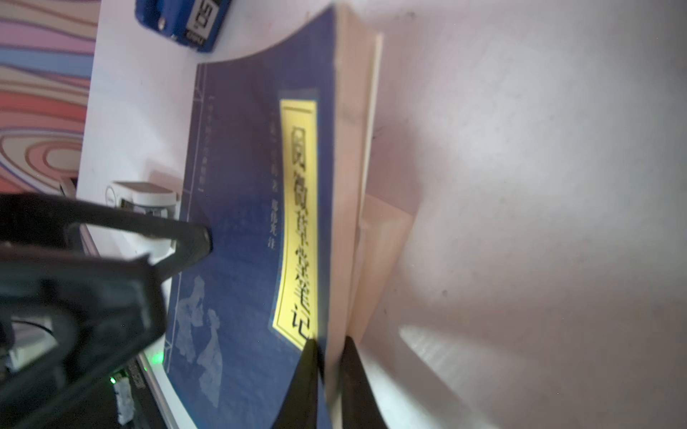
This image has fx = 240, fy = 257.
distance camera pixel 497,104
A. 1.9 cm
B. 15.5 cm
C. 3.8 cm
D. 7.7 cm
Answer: D.
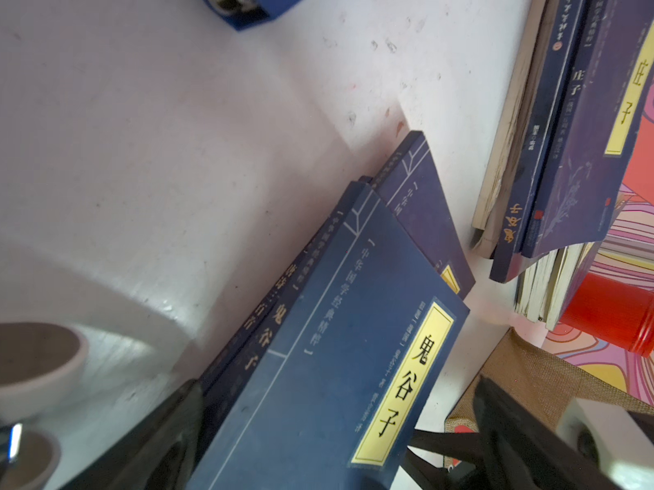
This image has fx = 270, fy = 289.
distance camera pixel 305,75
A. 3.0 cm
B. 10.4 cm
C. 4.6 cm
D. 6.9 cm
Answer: B.
